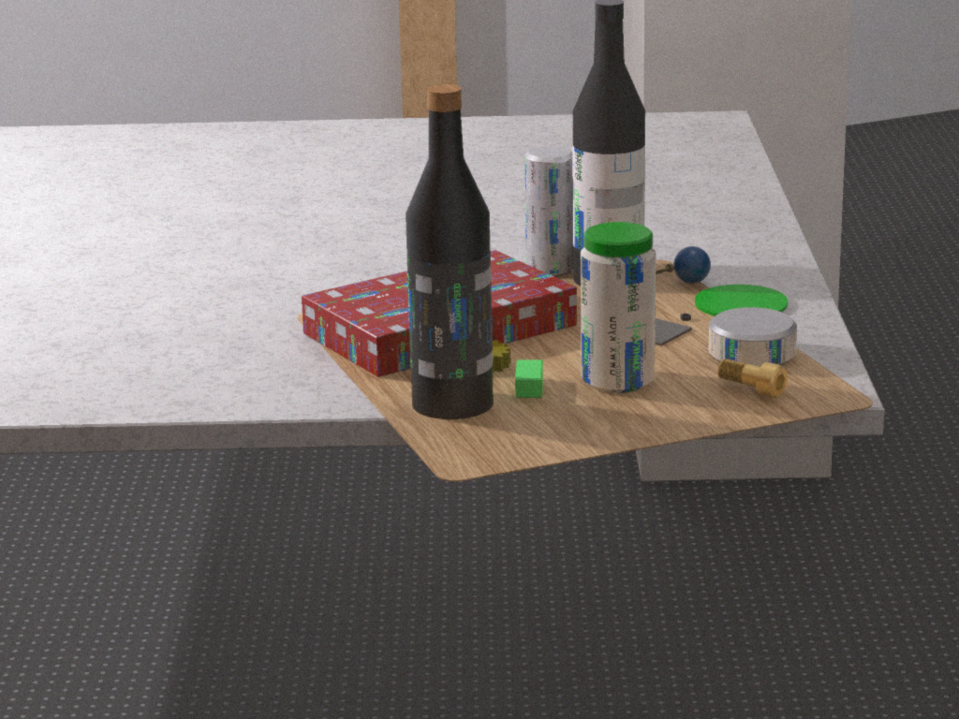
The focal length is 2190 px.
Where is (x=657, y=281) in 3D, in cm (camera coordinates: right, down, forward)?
(19.1, -8.4, 234.3)

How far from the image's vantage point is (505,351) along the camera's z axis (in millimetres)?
2117

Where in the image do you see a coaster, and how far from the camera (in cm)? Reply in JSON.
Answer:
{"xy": [739, 299], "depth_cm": 227.5}

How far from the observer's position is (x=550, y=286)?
7.249 feet

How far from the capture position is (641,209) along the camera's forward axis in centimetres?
230.6

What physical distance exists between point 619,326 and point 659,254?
16.60 inches

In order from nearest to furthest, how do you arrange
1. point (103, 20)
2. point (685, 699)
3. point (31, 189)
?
1. point (31, 189)
2. point (685, 699)
3. point (103, 20)

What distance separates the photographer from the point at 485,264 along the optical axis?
6.465 ft

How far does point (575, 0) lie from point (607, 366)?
311.5cm

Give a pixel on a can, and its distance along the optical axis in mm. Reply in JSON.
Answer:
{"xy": [549, 210], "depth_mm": 2330}

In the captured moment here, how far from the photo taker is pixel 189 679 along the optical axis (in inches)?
116.80

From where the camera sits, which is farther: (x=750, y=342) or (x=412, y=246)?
(x=750, y=342)

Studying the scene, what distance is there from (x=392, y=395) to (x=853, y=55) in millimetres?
3574

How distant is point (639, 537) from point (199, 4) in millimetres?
1891

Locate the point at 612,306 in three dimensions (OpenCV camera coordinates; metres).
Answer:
(0.122, -0.049, 2.018)

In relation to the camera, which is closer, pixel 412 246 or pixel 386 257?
pixel 412 246

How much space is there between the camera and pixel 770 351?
2.094 m

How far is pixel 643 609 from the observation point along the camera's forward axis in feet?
10.247

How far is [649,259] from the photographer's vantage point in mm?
2014
